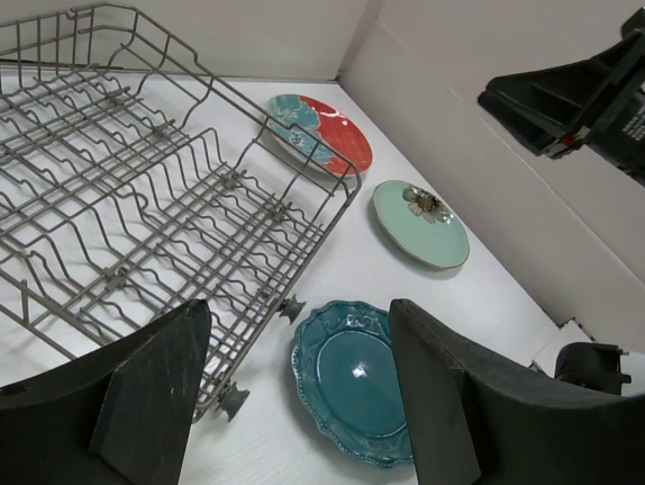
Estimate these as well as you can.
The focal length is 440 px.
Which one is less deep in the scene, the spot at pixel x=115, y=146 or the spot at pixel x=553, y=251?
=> spot at pixel x=115, y=146
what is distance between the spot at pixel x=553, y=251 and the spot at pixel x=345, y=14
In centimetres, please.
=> 63.1
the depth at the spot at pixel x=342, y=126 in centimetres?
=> 85.3
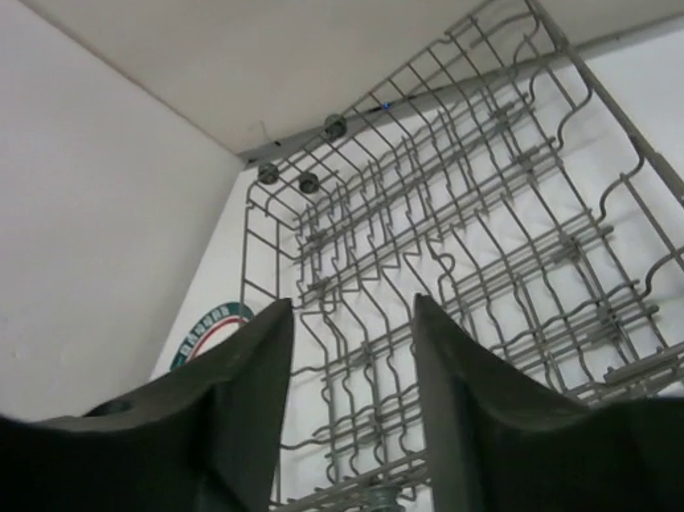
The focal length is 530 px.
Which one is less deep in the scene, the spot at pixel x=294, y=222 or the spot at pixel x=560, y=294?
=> spot at pixel x=560, y=294
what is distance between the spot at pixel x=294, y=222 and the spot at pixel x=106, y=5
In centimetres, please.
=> 41.2
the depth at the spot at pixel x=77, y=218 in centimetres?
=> 82.6
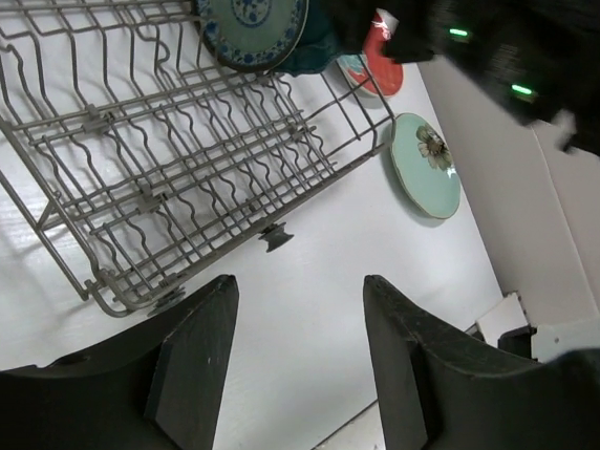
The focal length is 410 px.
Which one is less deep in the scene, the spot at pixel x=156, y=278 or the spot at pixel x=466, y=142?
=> spot at pixel x=156, y=278
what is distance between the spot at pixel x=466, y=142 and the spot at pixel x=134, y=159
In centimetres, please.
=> 69.7
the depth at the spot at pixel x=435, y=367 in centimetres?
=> 6.5
